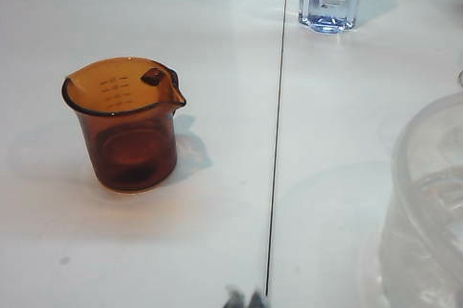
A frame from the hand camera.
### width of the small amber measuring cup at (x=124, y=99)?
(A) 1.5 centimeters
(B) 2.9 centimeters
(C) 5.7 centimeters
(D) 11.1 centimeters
(C)

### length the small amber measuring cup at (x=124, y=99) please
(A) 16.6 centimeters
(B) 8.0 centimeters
(B)

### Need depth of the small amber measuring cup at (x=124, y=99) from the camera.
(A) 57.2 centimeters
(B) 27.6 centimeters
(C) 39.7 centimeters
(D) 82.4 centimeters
(B)

